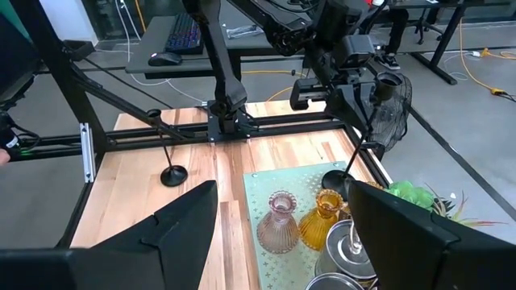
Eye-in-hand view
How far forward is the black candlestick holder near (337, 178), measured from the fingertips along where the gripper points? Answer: about 350 millimetres
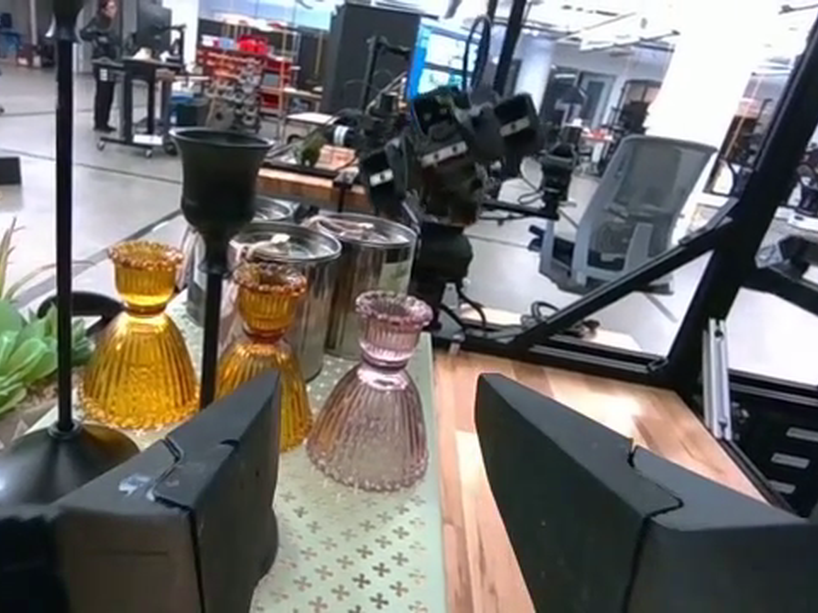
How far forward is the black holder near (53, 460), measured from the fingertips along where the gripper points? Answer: about 109 millimetres
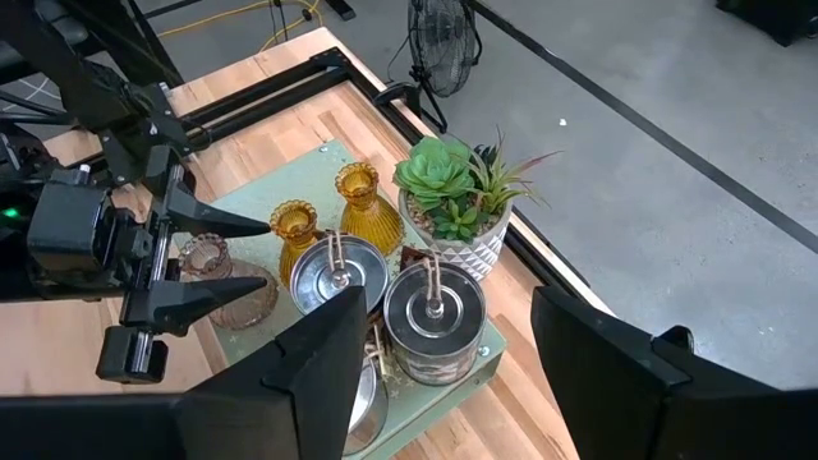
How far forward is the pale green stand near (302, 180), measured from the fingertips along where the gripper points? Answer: about 382 millimetres
